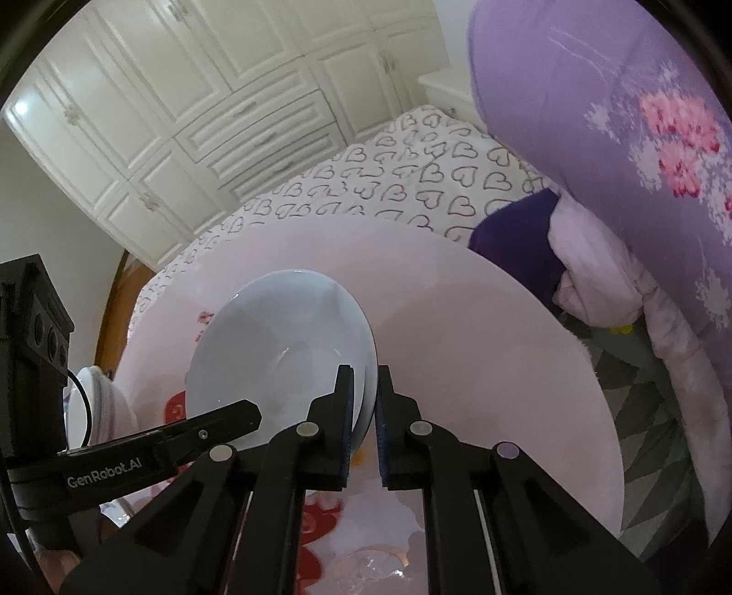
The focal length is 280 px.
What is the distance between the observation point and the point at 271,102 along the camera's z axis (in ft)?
3.74

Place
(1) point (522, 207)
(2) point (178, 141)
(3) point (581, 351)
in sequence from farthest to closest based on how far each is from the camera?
(2) point (178, 141), (1) point (522, 207), (3) point (581, 351)

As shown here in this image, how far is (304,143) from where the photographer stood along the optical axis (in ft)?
4.56

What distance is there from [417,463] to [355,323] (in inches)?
3.24

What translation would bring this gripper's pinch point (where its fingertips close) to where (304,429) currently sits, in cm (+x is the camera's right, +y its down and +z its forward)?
(-1.8, 0.2, -5.1)

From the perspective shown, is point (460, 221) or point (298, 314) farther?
point (460, 221)

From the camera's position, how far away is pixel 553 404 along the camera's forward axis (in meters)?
0.13

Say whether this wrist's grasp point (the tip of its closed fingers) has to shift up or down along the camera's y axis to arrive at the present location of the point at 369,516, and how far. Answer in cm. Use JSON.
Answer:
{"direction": "down", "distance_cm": 9.5}

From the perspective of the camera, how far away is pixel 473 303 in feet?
0.60

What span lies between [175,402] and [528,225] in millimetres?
483

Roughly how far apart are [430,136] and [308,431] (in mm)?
1100

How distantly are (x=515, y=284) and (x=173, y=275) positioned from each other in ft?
4.63

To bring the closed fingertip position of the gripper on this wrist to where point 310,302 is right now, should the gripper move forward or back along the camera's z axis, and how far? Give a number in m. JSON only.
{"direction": "forward", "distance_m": 0.030}

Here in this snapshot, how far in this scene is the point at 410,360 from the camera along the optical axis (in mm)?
179

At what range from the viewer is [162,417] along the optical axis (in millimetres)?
228

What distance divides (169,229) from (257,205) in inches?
32.99

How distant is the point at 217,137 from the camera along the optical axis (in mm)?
1179

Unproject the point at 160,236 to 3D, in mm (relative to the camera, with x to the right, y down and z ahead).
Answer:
(-1301, -432, 1470)

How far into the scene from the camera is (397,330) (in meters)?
0.19

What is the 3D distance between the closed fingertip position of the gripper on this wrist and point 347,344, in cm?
3.1

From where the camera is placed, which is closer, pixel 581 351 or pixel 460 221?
pixel 581 351

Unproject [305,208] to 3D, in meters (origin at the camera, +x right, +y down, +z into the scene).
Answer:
(-0.203, -0.348, 0.995)

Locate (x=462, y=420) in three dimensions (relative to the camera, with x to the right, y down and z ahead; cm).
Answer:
(6.1, 7.0, 15.0)

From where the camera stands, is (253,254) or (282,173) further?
(282,173)

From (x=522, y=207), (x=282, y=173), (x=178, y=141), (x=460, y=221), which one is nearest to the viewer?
(x=522, y=207)

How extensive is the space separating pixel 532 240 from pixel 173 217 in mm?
1827

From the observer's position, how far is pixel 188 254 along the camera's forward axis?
119.1 cm
